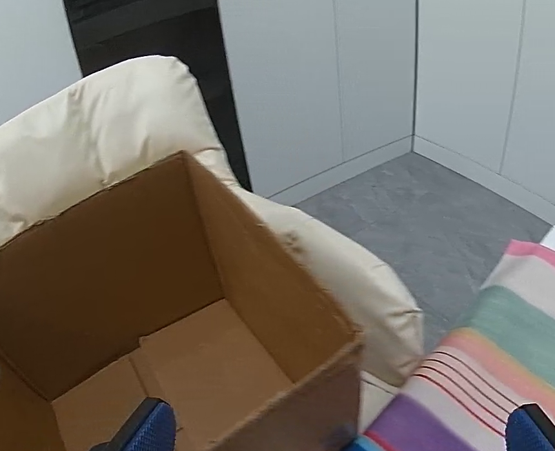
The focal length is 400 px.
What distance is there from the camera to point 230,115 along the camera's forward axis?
1124 mm

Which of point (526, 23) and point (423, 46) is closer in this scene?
point (526, 23)

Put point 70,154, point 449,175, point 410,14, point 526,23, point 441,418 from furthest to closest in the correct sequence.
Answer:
point 449,175
point 410,14
point 526,23
point 70,154
point 441,418

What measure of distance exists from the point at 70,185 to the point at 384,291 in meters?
0.453

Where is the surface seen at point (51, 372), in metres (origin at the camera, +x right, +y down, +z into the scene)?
(-0.285, 0.164, 0.407)

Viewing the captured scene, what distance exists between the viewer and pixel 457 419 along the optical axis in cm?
30.2

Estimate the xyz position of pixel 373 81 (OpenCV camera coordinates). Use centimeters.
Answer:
(32.8, -52.9, 134.2)

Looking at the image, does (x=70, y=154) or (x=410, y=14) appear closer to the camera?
(x=70, y=154)

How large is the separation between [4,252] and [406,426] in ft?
1.358

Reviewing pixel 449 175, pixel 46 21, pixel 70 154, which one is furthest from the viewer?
pixel 449 175

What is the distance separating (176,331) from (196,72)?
76.3cm

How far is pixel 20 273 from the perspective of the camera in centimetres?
33.9

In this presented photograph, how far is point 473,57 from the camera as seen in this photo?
1.159 metres

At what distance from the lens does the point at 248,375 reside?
426 millimetres

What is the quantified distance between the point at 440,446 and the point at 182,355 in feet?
1.013

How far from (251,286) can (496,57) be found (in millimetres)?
1176

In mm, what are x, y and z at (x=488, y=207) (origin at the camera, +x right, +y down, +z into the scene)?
(735, -84, 1259)

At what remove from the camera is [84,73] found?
0.839m

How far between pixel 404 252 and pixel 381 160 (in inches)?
21.18

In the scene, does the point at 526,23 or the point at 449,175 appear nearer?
the point at 526,23

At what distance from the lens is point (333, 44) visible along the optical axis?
3.868 feet

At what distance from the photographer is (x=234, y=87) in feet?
3.570

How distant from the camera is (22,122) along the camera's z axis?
0.484 metres
